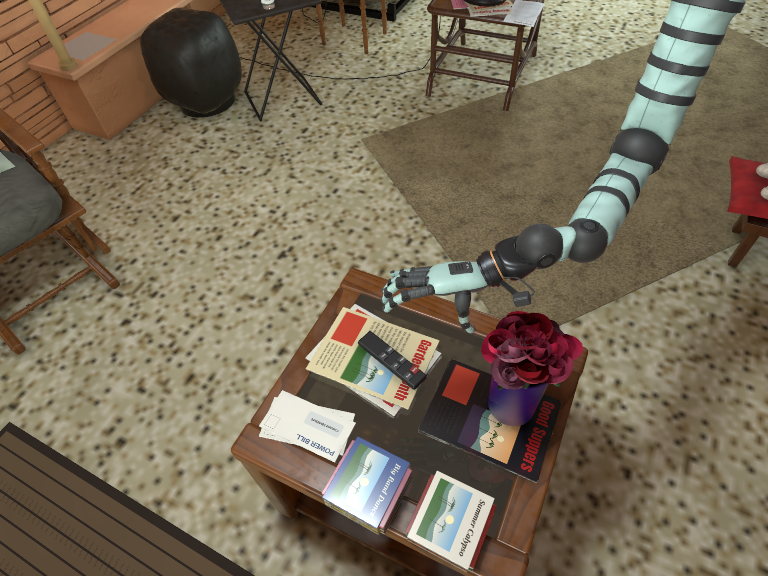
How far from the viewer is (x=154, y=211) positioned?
7.904 ft

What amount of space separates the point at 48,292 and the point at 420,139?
70.44 inches

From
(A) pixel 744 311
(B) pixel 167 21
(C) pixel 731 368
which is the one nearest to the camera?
(C) pixel 731 368

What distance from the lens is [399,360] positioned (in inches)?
48.79

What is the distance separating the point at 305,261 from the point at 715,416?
1566 millimetres

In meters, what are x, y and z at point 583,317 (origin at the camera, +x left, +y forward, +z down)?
(-0.739, 1.933, 0.109)

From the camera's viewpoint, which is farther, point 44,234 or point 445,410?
point 44,234

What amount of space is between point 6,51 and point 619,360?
9.759 ft

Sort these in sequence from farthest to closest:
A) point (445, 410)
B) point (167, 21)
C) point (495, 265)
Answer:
point (167, 21) → point (445, 410) → point (495, 265)

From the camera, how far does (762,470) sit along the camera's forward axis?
1566 mm

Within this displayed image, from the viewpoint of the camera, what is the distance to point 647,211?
2.242m

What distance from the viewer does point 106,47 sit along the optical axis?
101.14 inches

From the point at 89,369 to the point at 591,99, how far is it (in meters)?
2.674

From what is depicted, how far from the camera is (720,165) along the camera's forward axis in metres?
2.399

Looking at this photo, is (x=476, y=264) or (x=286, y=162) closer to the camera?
(x=476, y=264)

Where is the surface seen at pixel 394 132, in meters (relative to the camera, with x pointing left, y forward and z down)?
(-0.054, 2.677, -0.797)

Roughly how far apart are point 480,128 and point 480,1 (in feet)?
1.885

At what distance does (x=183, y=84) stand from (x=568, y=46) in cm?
221.0

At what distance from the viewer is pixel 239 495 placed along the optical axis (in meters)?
1.598

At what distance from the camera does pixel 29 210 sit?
1.767m

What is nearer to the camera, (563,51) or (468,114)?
(468,114)

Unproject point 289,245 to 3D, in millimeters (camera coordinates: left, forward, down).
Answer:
(404, 2234, -182)

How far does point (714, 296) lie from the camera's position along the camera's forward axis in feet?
6.436
